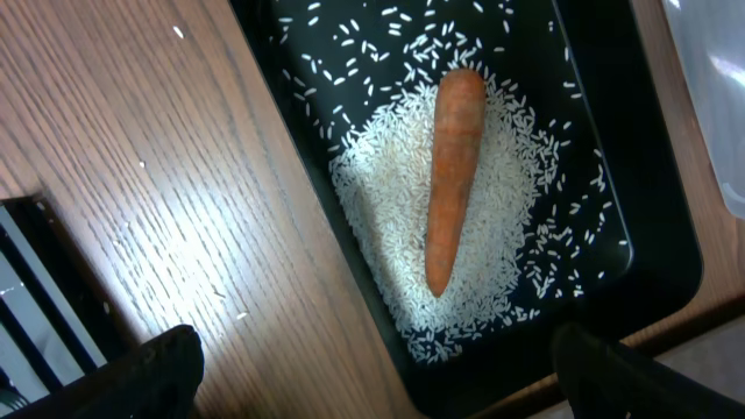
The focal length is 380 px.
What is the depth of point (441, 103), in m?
0.206
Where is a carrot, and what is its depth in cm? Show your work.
Location: (461, 94)
Opposite edges: (447, 282), (463, 69)
Size in the image = sqrt((463 - 447)^2 + (282 - 69)^2) = 214 px
Actual size: about 12.1 cm
Depth = focal length * actual size / size in the image = 380 * 12.1 / 214 = 21.5 cm
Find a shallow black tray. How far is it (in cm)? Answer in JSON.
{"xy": [647, 286], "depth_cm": 24.2}
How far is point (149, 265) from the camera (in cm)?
21.7
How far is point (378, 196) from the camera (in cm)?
22.5
